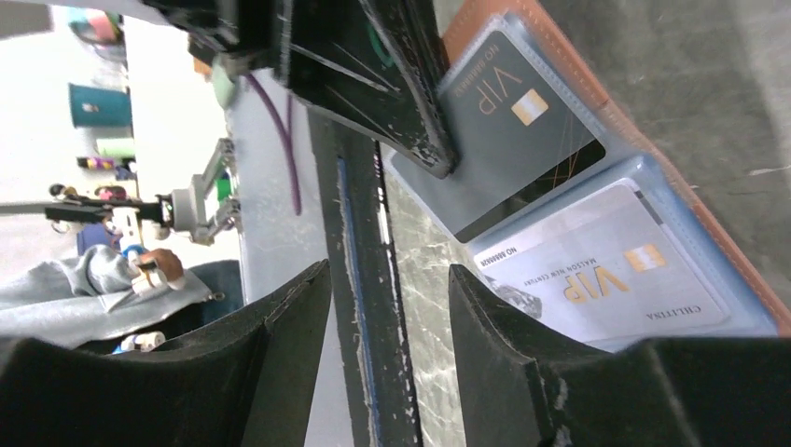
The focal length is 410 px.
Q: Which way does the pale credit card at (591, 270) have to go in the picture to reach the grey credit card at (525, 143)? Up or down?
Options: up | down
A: up
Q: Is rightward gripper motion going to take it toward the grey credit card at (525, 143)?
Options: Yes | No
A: Yes
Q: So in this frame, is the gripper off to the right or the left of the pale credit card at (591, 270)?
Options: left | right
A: left
